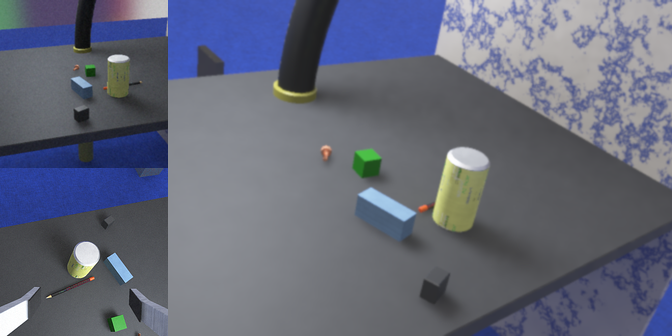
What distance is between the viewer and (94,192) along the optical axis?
5.034 ft

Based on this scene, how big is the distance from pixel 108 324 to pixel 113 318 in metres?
0.036

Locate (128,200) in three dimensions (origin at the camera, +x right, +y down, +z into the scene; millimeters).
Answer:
(376, -429, 1579)

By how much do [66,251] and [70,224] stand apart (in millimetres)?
95

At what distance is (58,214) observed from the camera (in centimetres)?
138.5

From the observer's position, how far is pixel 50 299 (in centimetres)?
51.5

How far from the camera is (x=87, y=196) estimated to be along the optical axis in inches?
59.11

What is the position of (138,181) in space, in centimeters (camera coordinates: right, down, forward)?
(48.7, -63.1, 168.8)

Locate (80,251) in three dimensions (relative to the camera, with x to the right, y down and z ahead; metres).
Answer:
(-0.009, -0.002, 0.452)

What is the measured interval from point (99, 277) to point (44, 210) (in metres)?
0.947

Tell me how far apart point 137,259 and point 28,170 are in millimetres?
1237

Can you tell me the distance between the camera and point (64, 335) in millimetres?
489

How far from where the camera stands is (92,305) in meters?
0.532

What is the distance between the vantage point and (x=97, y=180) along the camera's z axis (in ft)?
5.212

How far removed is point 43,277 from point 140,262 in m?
0.311

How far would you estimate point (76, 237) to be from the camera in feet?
1.973

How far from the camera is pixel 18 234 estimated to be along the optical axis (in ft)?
1.854

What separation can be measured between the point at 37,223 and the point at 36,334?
1.039 feet
